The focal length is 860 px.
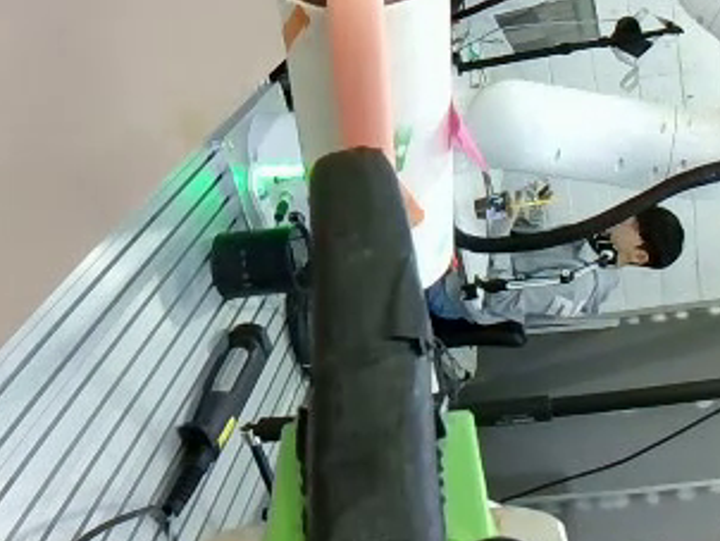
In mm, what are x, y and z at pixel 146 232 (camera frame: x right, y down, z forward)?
(-218, -38, 859)

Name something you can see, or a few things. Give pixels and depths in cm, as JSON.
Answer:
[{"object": "white mug", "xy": [377, 56], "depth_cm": 17.4}]

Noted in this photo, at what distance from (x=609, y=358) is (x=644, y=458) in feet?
2.46

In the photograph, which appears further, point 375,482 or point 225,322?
point 225,322

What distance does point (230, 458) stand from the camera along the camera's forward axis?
3.086ft

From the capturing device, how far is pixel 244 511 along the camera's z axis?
961 mm

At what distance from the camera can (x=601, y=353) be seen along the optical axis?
4302 millimetres

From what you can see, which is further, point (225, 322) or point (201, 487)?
point (225, 322)

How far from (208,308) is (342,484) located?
2.837 feet

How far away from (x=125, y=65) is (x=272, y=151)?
1.798 ft

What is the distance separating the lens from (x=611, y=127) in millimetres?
969

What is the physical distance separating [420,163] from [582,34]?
2881 millimetres

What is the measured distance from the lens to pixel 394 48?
0.635 ft

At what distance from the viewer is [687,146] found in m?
0.95

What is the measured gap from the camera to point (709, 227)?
13.393 feet

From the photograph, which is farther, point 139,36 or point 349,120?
point 139,36

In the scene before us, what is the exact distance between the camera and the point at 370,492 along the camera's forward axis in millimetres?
113

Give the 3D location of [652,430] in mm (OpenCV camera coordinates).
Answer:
(1340, 738, 3757)
